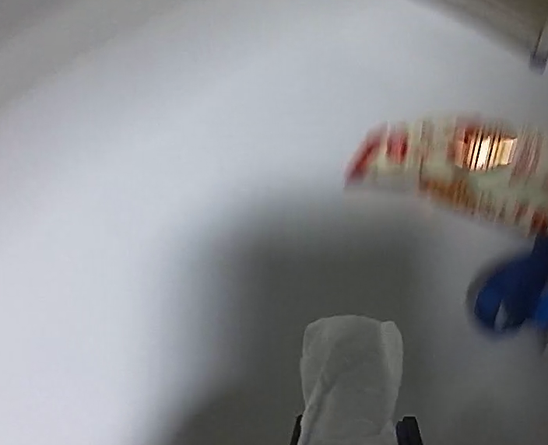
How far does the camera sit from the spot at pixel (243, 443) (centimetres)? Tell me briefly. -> The estimated depth of the spot at pixel (243, 443) from the camera is 15.9cm.
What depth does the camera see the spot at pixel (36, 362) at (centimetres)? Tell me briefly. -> Relative to the camera, the spot at pixel (36, 362) sits at a depth of 18.0cm.
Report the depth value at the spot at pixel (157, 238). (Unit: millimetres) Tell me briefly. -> Measured from the camera, the spot at pixel (157, 238) is 214mm away.
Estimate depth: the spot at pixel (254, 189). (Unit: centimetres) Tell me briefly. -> In camera coordinates, the spot at pixel (254, 189) has a depth of 22.8cm.
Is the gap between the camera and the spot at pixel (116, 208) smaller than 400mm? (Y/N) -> Y
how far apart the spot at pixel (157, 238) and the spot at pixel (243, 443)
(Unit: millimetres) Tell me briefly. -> The distance from the spot at pixel (157, 238) to the spot at pixel (243, 443) is 99mm.
